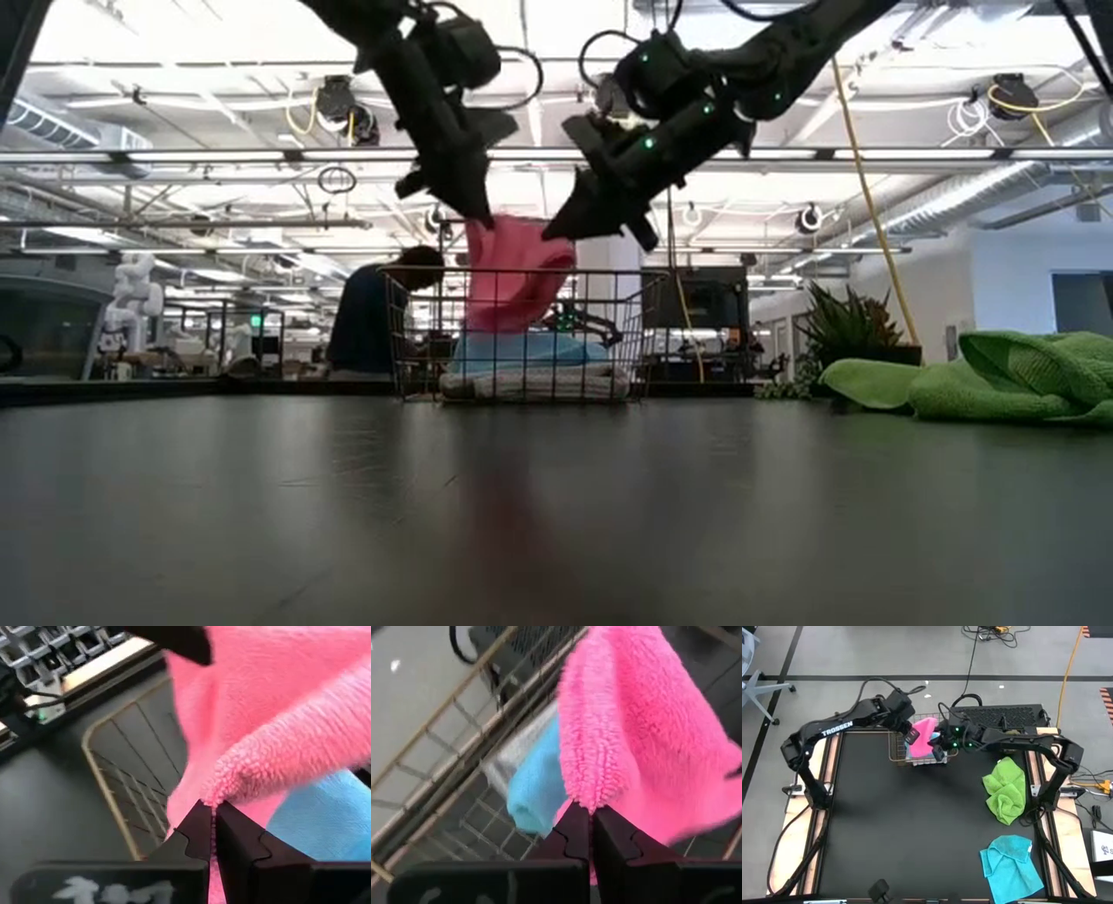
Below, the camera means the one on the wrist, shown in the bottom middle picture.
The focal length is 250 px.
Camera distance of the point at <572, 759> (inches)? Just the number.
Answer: 4.1
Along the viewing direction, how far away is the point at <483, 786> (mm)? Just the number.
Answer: 287
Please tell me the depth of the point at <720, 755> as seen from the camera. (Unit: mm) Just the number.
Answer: 129
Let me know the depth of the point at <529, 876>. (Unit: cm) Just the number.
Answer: 3.5
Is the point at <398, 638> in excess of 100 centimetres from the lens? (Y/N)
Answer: Y
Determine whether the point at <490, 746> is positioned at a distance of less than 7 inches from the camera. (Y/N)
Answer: N
